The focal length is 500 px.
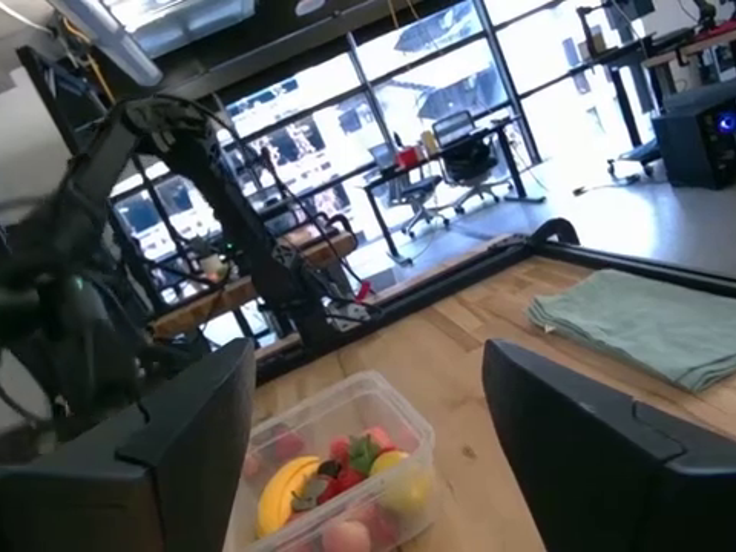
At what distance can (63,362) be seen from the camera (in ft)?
1.25

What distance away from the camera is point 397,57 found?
4.19 meters

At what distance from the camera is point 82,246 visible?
16.74 inches

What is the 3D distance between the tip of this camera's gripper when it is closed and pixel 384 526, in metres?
0.28

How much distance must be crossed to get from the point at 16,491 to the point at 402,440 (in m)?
0.42

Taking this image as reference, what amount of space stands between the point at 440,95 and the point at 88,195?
4.20 meters

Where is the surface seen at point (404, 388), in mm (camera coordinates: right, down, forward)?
(40, 130, 581)

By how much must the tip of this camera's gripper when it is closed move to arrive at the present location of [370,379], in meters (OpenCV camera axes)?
(-0.002, 0.078, 0.358)

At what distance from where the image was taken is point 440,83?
14.050 ft

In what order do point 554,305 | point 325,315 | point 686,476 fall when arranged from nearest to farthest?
1. point 686,476
2. point 554,305
3. point 325,315

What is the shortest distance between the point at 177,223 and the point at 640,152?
348.2cm

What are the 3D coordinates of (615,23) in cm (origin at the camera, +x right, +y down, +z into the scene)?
(163.9, -167.7, 340.1)

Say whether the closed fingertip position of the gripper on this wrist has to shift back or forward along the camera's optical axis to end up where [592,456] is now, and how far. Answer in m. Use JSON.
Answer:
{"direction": "back", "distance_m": 0.037}

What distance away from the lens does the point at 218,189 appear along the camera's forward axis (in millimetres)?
650

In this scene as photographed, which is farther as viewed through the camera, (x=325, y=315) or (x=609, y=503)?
(x=325, y=315)

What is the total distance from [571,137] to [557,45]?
769 mm

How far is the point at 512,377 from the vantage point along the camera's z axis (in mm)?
95

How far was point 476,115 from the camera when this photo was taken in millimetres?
4358

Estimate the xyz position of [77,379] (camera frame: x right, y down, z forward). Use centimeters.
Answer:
(-23.3, 8.3, 38.3)

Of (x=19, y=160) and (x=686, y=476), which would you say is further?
(x=19, y=160)

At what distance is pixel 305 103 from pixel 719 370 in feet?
13.45

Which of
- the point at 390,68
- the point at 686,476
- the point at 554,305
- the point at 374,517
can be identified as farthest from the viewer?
the point at 390,68

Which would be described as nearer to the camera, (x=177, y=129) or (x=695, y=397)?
(x=695, y=397)

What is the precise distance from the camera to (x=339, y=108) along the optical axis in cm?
417.6

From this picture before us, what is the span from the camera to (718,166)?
3074 millimetres

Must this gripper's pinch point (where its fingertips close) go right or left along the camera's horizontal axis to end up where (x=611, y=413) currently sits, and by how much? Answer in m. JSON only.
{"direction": "right", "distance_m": 0.031}

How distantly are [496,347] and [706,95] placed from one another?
370.4 cm
